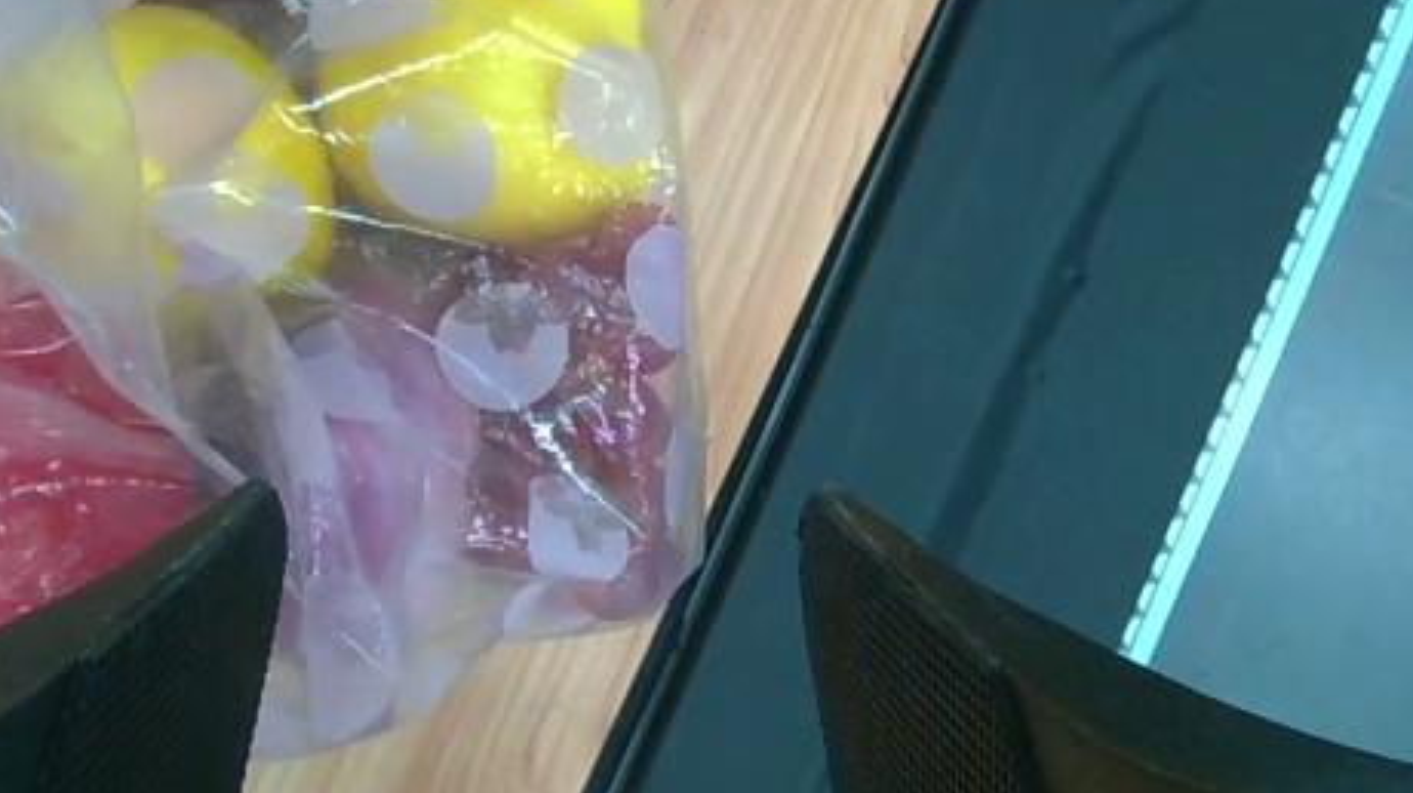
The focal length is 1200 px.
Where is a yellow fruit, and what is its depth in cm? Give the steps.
Position in the image: (489, 90)
Edges: (320, 76), (639, 30)
Apparent size = √((639 − 320)² + (76 − 30)²) = 322 px
Real size ≈ 6.7 cm
Depth = focal length × real size / apparent size = 1200 × 6.7 / 322 = 25.0 cm
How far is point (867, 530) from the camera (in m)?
0.130
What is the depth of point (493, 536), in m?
0.234
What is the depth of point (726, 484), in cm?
33.0
